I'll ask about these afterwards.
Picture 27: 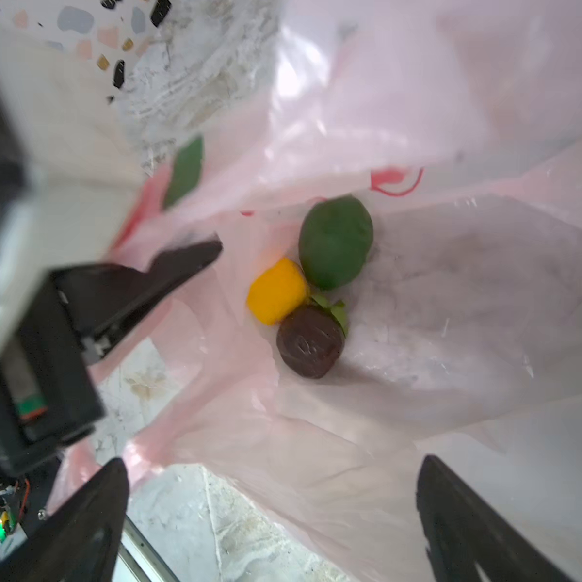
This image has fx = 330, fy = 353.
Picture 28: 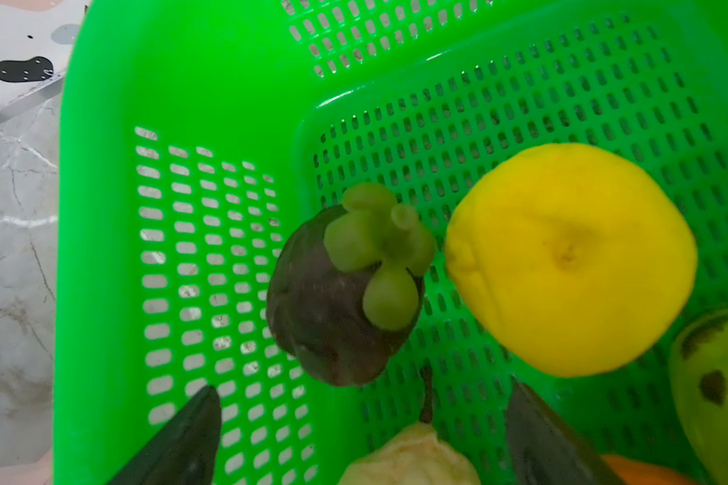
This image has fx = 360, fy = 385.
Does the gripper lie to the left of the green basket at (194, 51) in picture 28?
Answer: No
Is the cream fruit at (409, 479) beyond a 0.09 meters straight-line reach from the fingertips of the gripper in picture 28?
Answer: No
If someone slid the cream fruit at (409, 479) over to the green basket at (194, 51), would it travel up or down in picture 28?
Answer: up
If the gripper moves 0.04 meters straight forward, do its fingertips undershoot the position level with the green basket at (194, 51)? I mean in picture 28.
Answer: Yes
